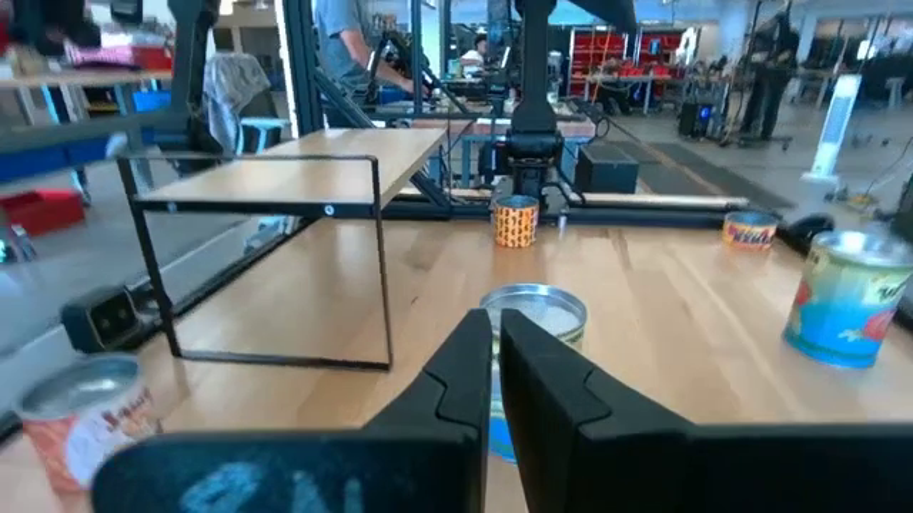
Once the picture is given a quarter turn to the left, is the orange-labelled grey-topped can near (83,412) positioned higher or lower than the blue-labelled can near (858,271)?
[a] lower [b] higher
a
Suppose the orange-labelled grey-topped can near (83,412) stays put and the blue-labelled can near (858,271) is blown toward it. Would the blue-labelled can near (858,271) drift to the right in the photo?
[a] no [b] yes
a
